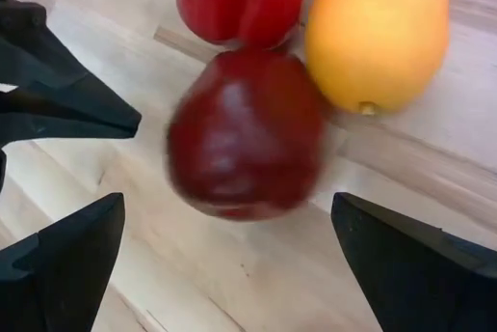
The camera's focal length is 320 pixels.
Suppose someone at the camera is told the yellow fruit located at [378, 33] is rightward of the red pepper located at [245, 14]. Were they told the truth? yes
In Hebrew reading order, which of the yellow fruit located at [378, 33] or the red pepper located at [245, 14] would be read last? the red pepper
